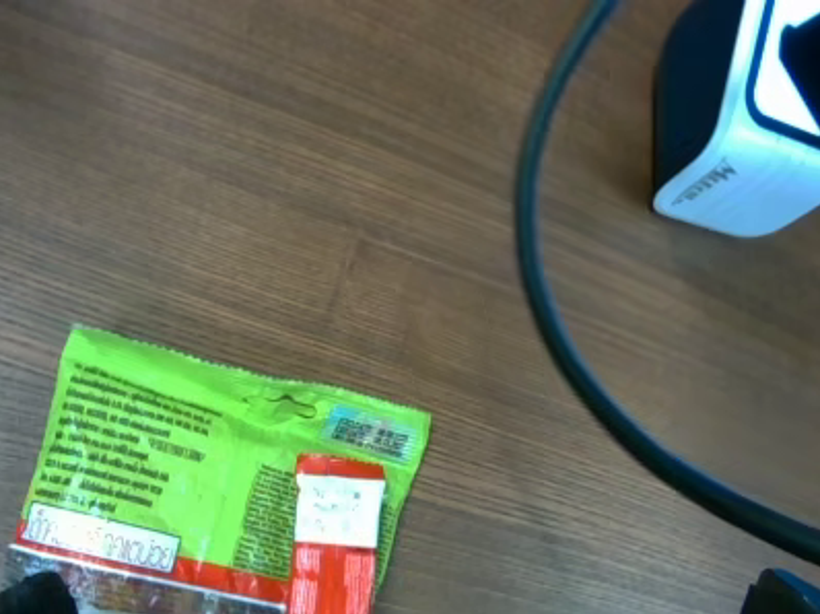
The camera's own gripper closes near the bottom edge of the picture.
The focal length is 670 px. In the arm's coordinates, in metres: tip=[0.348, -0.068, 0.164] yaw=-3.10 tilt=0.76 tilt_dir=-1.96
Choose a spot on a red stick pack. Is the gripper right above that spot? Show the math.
Red stick pack: at (340, 485)
Spot straight below the gripper: (247, 554)
Offset right in the image ~ 0.031 m
Offset up in the image ~ 0.025 m
Image right, in the arm's axes = (cos(yaw), sin(yaw)) = (cos(-3.10), sin(-3.10)) = (-0.999, -0.042)
Image up, in the arm's axes = (-sin(yaw), cos(yaw)) = (0.042, -0.999)
Move = offset right * image right + offset up * image up = 0.031 * (-0.999, -0.042) + 0.025 * (0.042, -0.999) = (-0.030, -0.026) m
Target = tip + move = (0.348, -0.068) + (-0.030, -0.026) = (0.318, -0.094) m
Length of the move = sqrt((-0.030)**2 + (-0.026)**2) = 0.040 m
Lined up (within 0.02 m)? 0.040 >= 0.02, so no
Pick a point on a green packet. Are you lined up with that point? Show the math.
Green packet: at (161, 495)
Spot straight below the gripper: (247, 554)
Offset right in the image ~ -0.030 m
Offset up in the image ~ 0.019 m
Image right, in the arm's axes = (cos(yaw), sin(yaw)) = (cos(-3.10), sin(-3.10)) = (-0.999, -0.042)
Image up, in the arm's axes = (-sin(yaw), cos(yaw)) = (0.042, -0.999)
Move = offset right * image right + offset up * image up = -0.030 * (-0.999, -0.042) + 0.019 * (0.042, -0.999) = (0.031, -0.018) m
Target = tip + move = (0.348, -0.068) + (0.031, -0.018) = (0.379, -0.086) m
Length of the move = sqrt(0.031**2 + (-0.018)**2) = 0.036 m
Lined up (within 0.02 m)? 0.036 >= 0.02, so no
